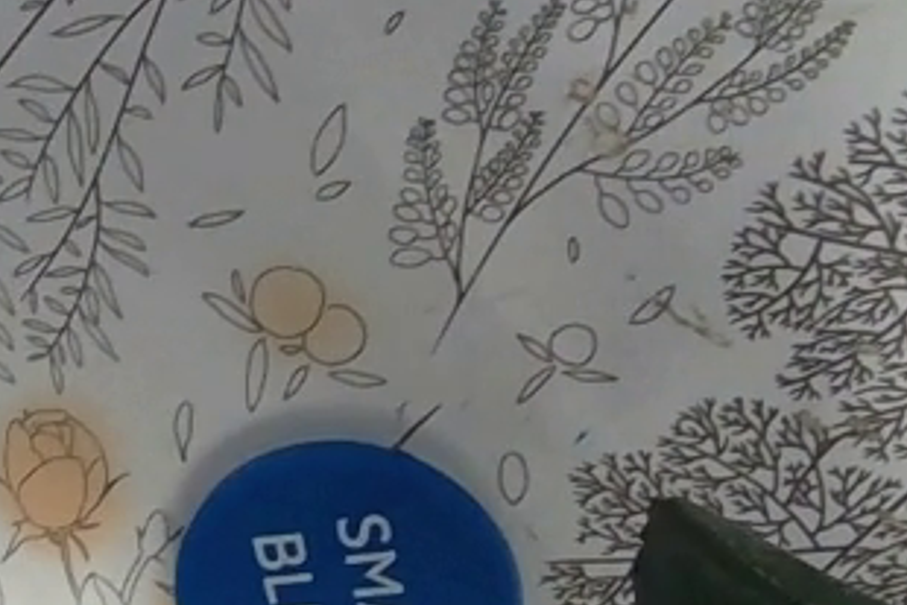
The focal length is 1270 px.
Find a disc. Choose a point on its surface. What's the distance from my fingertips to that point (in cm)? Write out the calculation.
Where the fingertips would meet: pixel (277, 532), depth ≈ 14.9 cm
Disc: pixel (346, 591), depth ≈ 17.4 cm
Forward = object depth - fingertip depth = 17.4 - 14.9 = 2.5 cm
Right of the fingertips ≈ 0.9 cm
Down from the fingertips ≈ 1.1 cm
Total distance = sqrt(forward^2 + right^2 + down^2) = sqrt(2.5^2 + 0.9^2 + 1.1^2) = 2.9 cm
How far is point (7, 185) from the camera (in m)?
0.168
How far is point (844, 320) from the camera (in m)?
0.150
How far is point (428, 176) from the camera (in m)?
0.155
